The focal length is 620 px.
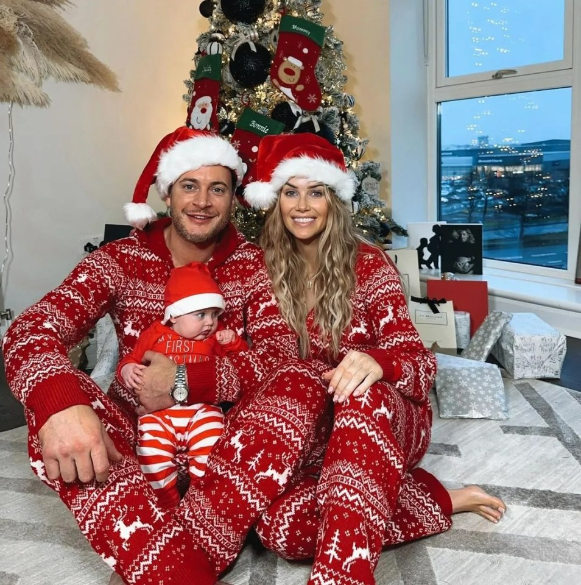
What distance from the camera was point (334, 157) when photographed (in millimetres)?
1780

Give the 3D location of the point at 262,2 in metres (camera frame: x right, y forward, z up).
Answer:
(-0.13, 2.87, 1.34)

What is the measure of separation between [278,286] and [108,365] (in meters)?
1.42

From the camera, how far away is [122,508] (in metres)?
1.21

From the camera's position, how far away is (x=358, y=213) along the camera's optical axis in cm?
327

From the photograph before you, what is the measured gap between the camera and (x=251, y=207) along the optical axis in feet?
6.24

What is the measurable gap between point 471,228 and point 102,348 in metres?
1.97

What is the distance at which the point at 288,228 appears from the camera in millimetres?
1718

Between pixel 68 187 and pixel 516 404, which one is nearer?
pixel 516 404

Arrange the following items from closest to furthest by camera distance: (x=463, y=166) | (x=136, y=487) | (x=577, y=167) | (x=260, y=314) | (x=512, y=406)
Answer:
(x=136, y=487), (x=260, y=314), (x=512, y=406), (x=577, y=167), (x=463, y=166)

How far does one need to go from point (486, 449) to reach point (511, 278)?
1.69m

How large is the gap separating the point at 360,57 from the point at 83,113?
1607mm

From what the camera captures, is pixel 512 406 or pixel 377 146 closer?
pixel 512 406

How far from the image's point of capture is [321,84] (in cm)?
305

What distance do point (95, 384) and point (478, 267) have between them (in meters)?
2.43

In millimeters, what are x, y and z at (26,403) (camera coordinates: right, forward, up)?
(-540, 1275, -227)

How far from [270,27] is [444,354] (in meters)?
1.73

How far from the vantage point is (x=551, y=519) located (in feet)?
5.23

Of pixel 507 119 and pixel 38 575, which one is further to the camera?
pixel 507 119

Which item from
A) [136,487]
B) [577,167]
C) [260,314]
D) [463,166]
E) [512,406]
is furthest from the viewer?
[463,166]

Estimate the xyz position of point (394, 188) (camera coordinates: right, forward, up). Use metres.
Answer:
(0.62, 3.68, 0.61)

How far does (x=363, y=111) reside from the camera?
143 inches

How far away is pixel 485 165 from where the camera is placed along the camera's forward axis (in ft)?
12.0
